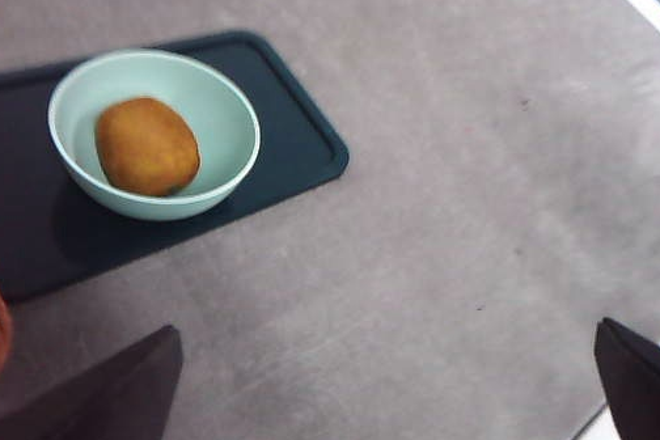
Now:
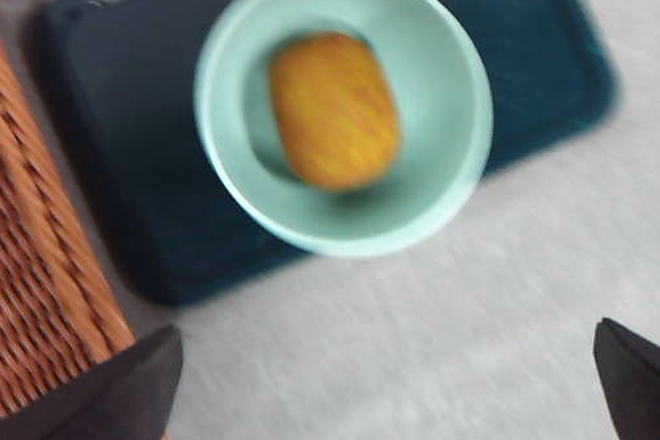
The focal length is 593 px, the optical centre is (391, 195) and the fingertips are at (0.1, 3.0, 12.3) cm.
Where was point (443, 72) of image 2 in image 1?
[230, 123]
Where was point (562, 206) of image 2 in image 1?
[323, 222]
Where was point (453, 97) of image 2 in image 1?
[239, 136]
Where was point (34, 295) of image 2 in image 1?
out of view
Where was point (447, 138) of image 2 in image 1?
[235, 158]
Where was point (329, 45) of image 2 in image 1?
[144, 100]
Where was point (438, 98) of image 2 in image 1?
[228, 140]
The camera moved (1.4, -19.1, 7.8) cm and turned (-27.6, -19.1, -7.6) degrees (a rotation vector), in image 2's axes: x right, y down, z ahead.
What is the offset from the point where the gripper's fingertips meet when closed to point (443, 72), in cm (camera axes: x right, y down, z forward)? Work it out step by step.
Same point in image 1: (230, 123)
Lens distortion: small
Without the rotation = (230, 123) rotated by (27.6, 19.1, 7.6) degrees = (458, -218)
Shift in y = -218 - 72 = -290 px
Pixels from centre = -218 - 195 = -413 px
Depth = (focal length * move down - pixels from centre * move ahead) / shift = (593 * (-19.1) - (-413) * 7.8) / (-290) = (-11326.3 - (-3221.4)) / (-290) = -8104.9 / (-290) = 27.9 cm
Right of the camera = (x - centre x) * depth / focal length = (443 - 391) * 27.9 / 593 = 2.4 cm
Down from the camera = (y - centre y) * depth / focal length = (72 - 195) * 27.9 / 593 = -5.8 cm
Offset = (right, down, depth) - fingertips = (2.4, -5.8, 27.9) - (0.1, 3.0, 12.3) = (2.3, -8.8, 15.6) cm
Between the fingers? no
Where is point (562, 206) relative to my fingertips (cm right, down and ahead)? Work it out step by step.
Same point in image 1: (323, 222)
Lens distortion: small
Without the rotation = (323, 222) rotated by (27.6, 19.1, 7.6) degrees = (548, -82)
Shift in y = -82 - 206 = -288 px
Pixels from centre = -82 - 195 = -277 px
Depth = (focal length * move down - pixels from centre * move ahead) / shift = (593 * (-19.1) - (-277) * 7.8) / (-288) = (-11326.3 - (-2160.6)) / (-288) = -9165.7 / (-288) = 31.8 cm
Right of the camera = (x - centre x) * depth / focal length = (562 - 391) * 31.8 / 593 = 9.2 cm
Down from the camera = (y - centre y) * depth / focal length = (206 - 195) * 31.8 / 593 = 0.6 cm
Offset = (right, down, depth) - fingertips = (9.2, 0.6, 31.8) - (0.1, 3.0, 12.3) = (9.1, -2.4, 19.5) cm
Between the fingers? no
